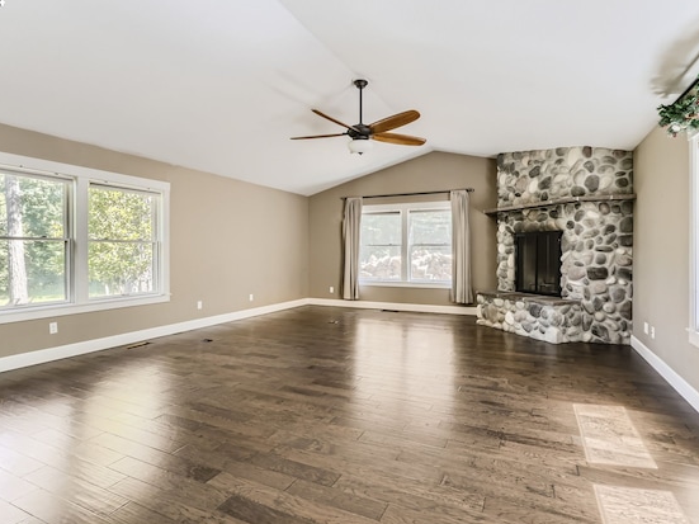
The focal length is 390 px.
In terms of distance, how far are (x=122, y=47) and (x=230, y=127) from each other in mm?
1813

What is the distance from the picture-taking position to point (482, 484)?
79.7 inches

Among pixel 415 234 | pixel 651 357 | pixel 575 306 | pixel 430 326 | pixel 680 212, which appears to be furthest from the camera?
pixel 415 234

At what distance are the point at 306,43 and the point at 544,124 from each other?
3.12 m

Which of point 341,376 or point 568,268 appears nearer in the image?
point 341,376

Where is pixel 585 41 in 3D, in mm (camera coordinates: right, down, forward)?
(1694, -1584, 2749)

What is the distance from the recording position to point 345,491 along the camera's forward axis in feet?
6.46

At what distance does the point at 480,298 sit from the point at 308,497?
17.4 ft

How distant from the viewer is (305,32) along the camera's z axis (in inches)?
134

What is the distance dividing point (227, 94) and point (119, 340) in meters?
3.42

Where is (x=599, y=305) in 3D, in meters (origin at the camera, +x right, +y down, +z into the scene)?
(3.47, 0.60, 5.34)

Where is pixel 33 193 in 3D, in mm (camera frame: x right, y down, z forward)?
(-3481, -756, 4284)

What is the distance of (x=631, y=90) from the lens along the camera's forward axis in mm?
3389

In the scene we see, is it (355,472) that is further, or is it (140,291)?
(140,291)

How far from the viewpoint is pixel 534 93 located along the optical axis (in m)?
3.86

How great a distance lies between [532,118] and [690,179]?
196 cm

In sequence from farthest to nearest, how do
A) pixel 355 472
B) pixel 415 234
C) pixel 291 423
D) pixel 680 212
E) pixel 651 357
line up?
pixel 415 234 > pixel 651 357 > pixel 680 212 > pixel 291 423 > pixel 355 472

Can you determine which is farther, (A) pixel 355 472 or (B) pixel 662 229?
(B) pixel 662 229

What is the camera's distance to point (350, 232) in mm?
8481

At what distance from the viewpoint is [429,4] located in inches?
104

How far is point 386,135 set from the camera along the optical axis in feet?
14.3

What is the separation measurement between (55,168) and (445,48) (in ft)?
14.2

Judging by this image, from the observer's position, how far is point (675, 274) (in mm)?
3512
